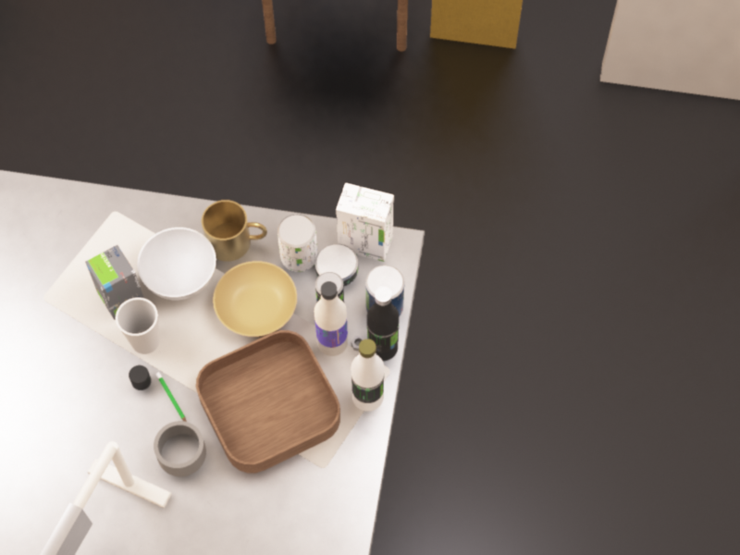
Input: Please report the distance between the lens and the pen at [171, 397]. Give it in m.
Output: The pen at [171, 397] sits about 2.67 m away.
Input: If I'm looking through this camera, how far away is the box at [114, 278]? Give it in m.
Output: Depth: 2.65 m.
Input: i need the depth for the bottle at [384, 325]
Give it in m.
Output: The camera is 2.58 m from the bottle at [384, 325].
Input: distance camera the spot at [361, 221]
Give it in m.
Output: Estimated at 2.69 m.
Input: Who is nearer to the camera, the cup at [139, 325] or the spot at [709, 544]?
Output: Should be the cup at [139, 325].
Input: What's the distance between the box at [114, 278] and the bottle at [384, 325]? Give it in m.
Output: Roughly 0.52 m.
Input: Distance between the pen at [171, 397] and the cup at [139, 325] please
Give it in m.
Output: Around 0.16 m, point to point.
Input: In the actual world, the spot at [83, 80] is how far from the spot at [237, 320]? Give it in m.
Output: Best guess: 1.56 m.
